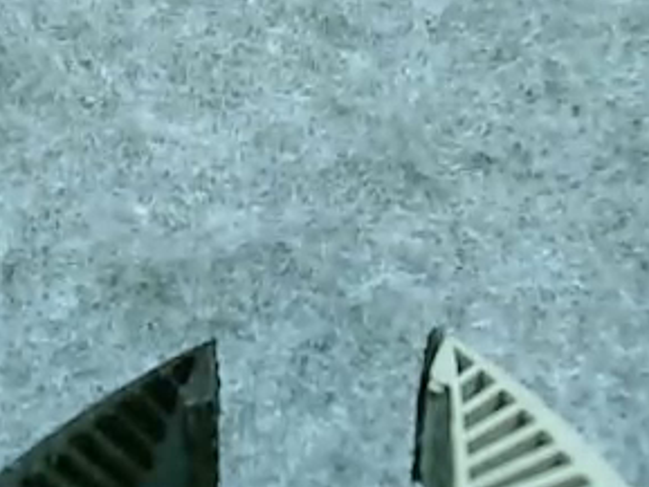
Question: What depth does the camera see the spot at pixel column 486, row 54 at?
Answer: Its depth is about 147 millimeters.

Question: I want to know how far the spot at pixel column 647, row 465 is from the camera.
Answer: I'd estimate 137 millimeters.

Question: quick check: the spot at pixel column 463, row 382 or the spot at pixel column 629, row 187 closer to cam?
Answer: It looks like the spot at pixel column 463, row 382 is nearer.

